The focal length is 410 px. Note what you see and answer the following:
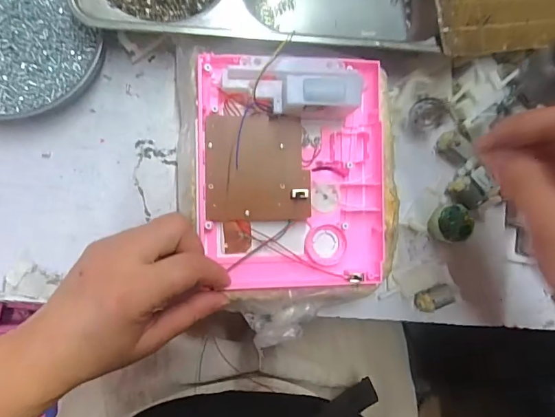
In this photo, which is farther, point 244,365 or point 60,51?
point 244,365

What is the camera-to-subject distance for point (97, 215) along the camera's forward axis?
31.5cm

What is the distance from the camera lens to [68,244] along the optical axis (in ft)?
1.025

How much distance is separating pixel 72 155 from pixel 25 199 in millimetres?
47

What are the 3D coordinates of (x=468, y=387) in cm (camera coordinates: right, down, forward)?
(37.3, 34.8, 80.6)

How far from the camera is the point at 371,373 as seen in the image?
1.379 ft

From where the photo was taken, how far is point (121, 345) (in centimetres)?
24.2

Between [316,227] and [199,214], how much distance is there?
8.8 centimetres

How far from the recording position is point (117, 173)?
1.040 ft

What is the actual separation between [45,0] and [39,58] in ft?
0.135

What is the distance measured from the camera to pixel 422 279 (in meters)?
0.351

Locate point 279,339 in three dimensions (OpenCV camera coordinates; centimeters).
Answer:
(0.1, 9.1, 28.7)

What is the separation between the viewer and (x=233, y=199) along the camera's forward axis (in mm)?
293

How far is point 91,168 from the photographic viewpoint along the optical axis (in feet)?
1.036

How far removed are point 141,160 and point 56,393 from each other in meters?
0.167

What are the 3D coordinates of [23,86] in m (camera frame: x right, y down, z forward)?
(-0.183, -0.087, 0.296)

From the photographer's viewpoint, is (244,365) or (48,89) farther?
(244,365)

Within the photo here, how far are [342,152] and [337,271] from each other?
8.9cm

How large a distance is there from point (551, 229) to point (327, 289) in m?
0.147

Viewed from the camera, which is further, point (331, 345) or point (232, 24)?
point (331, 345)

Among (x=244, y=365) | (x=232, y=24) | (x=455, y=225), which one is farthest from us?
(x=244, y=365)

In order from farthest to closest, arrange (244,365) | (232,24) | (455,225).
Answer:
1. (244,365)
2. (455,225)
3. (232,24)

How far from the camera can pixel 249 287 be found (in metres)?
0.298
